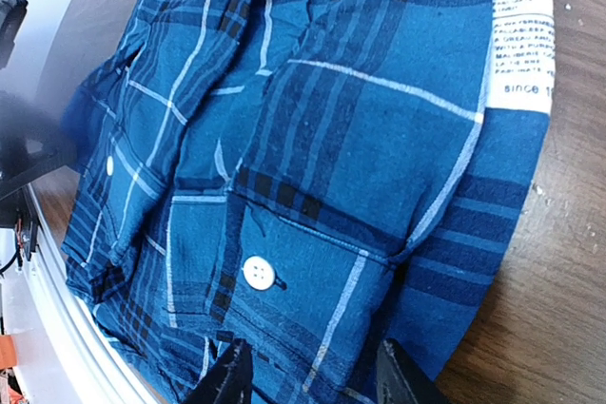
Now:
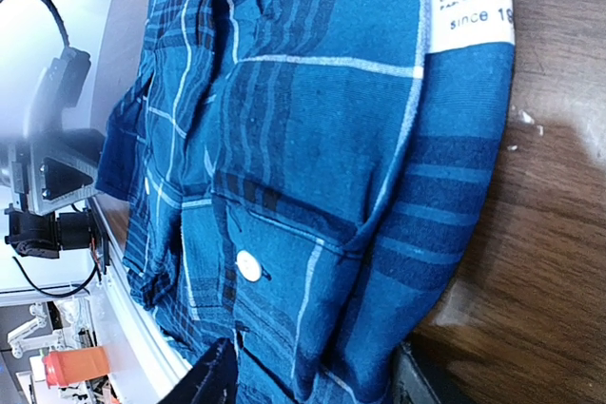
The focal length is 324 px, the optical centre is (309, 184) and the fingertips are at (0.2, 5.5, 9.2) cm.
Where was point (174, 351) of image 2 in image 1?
[118, 353]
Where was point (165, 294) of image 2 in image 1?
[116, 290]
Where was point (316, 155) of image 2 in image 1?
[371, 170]
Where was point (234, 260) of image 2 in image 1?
[238, 266]
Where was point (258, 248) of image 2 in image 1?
[284, 255]
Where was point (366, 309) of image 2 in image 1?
[400, 321]
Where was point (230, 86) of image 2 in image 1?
[284, 84]
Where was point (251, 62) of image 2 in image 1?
[309, 65]
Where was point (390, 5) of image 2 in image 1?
[453, 53]
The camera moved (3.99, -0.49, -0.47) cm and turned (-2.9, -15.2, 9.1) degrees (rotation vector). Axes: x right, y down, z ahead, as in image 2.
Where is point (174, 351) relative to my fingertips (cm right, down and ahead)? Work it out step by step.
Match in image 1: (118, 353)
Lens distortion: too large to triangulate
Depth: about 23.4 cm
Right of the camera: about -11.5 cm
Down from the camera: about 14.2 cm
Offset = (right, down, depth) - fingertips = (-11.5, 14.2, 23.4) - (0.2, 5.5, 9.2) = (-11.7, 8.7, 14.2) cm
Between the fingers? no
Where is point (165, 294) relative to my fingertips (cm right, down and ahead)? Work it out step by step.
Match in image 1: (116, 290)
Lens distortion: too large to triangulate
Depth: about 20.2 cm
Right of the camera: about -10.1 cm
Down from the camera: about 7.7 cm
Offset = (right, down, depth) - fingertips = (-10.1, 7.7, 20.2) - (0.2, 5.5, 9.2) = (-10.3, 2.2, 11.0) cm
Between the fingers? no
